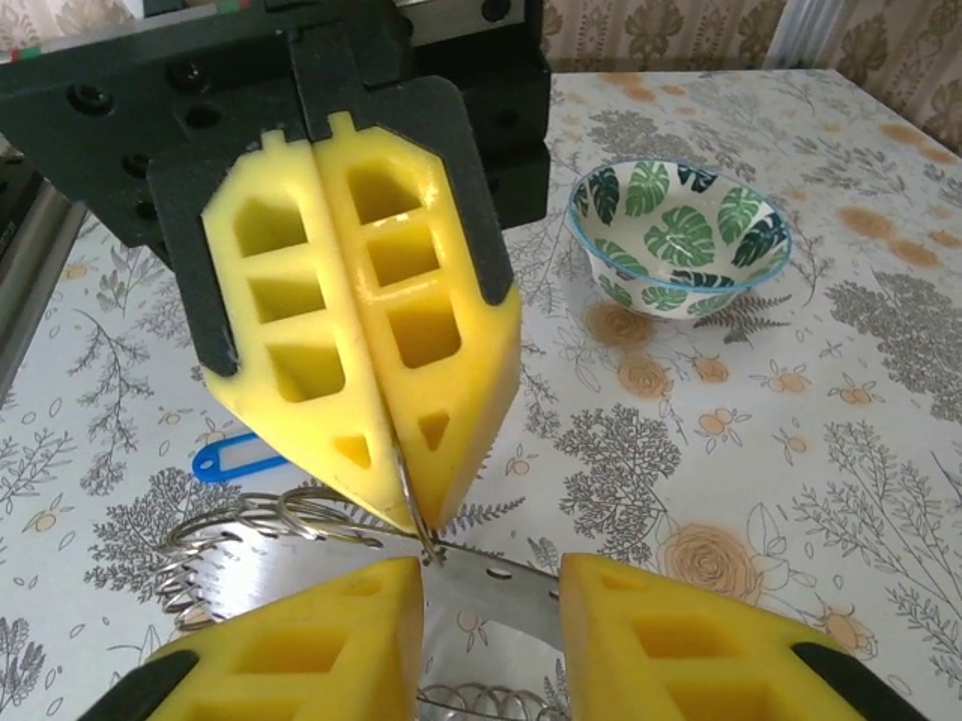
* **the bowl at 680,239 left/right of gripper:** right
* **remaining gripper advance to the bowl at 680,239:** 30 cm
